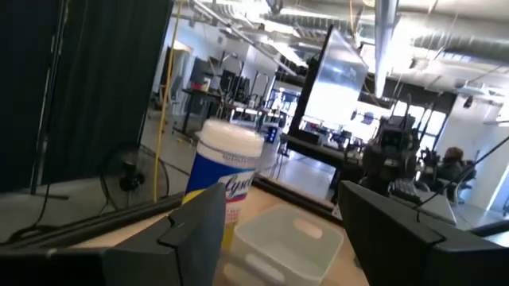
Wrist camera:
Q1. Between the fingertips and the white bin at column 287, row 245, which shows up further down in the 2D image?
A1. the white bin at column 287, row 245

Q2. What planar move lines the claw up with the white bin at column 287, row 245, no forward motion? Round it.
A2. 5 centimetres right and 31 centimetres down

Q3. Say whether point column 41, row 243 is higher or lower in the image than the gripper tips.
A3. lower

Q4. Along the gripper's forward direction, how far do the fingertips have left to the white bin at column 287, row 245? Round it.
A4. 32 centimetres

